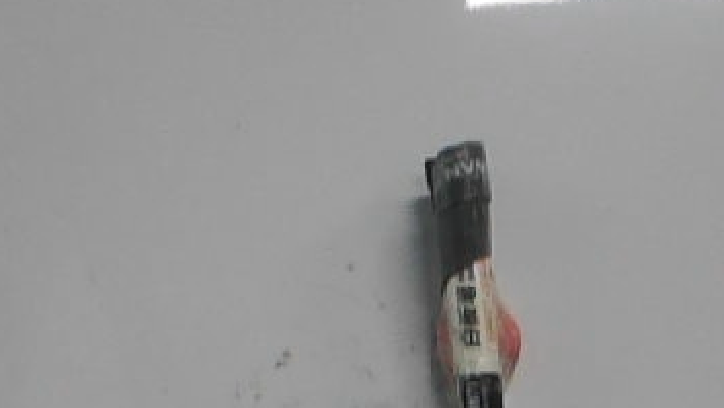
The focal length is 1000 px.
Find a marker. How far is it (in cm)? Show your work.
Location: (476, 324)
Edge pixels: (441, 357), (520, 342)
Size in pixels = sqrt((520 - 441)^2 + (357 - 342)^2) = 80 px
Real size: about 2.8 cm
Distance from the camera = focal length * real size / size in pixels = 1000 * 2.8 / 80 = 35.0 cm
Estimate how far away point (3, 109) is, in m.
0.38
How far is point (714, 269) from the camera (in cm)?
36.2
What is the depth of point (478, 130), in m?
0.38
